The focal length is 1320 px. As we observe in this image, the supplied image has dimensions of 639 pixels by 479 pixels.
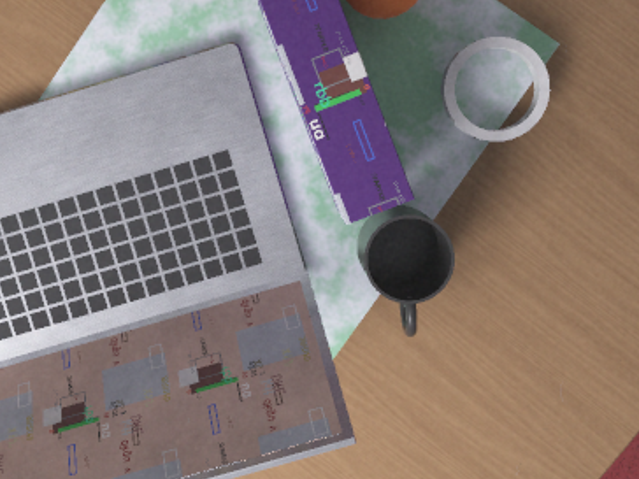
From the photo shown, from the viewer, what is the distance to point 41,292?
4.047 feet

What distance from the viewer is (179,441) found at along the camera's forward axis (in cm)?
112.0

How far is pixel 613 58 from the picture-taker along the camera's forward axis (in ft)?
4.08

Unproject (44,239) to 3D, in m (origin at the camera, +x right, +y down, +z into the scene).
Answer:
(-0.258, 0.000, 1.228)

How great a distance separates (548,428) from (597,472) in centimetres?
6.2

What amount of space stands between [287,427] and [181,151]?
0.929ft

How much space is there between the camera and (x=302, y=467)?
50.27 inches

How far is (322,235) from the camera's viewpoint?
4.100 feet

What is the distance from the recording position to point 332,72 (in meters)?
1.08

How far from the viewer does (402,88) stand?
1237mm

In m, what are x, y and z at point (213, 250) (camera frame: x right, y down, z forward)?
(-0.099, 0.010, 1.234)

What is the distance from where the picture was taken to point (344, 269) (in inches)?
49.37

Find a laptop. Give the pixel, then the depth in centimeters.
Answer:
(122, 297), 123.6 centimeters
